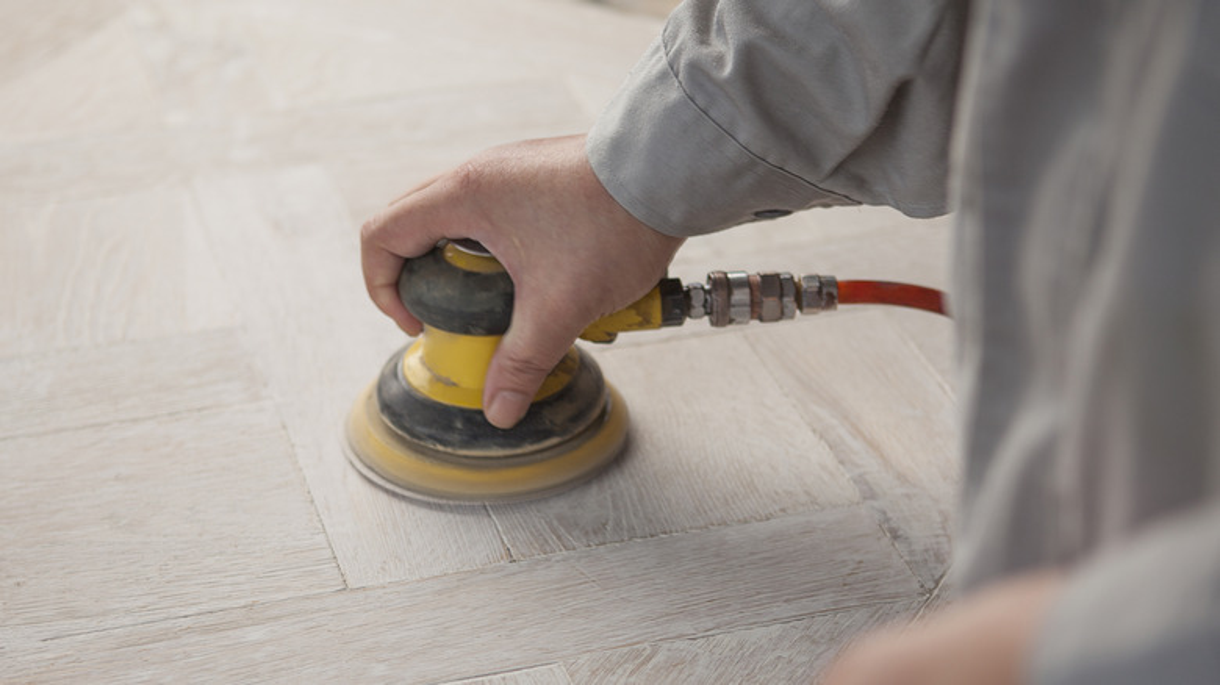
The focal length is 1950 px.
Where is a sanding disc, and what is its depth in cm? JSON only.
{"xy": [482, 471], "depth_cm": 102.5}
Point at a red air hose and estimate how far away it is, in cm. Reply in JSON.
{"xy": [890, 294], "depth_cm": 109.5}
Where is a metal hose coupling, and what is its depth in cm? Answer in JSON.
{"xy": [759, 296], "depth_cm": 101.3}
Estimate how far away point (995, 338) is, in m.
0.69
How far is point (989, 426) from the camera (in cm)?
69.1
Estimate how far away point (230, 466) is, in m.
1.05
